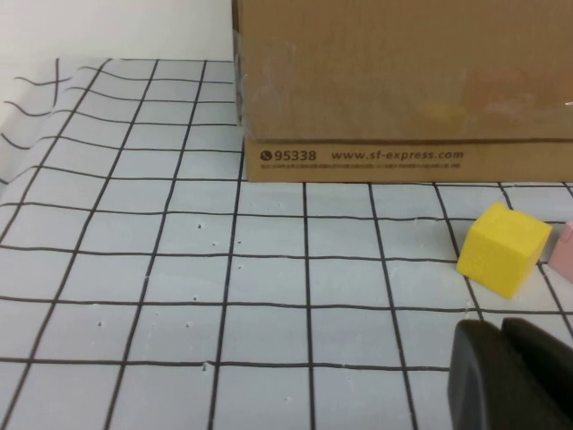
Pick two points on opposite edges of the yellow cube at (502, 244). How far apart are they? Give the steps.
Actual size ≈ 4.9 cm
Opposite edges: (483, 284), (519, 212)
Size in the image = sqrt((519 - 483)^2 + (284 - 212)^2) = 80 px
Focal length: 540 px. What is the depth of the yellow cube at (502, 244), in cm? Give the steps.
Depth = focal length * actual size / size in the image = 540 * 4.9 / 80 = 33.1 cm
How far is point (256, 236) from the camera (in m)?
0.367
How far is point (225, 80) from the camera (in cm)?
54.6
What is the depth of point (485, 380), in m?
0.086
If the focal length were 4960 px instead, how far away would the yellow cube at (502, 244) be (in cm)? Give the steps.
Depth = focal length * actual size / size in the image = 4960 * 4.9 / 80 = 303.8 cm
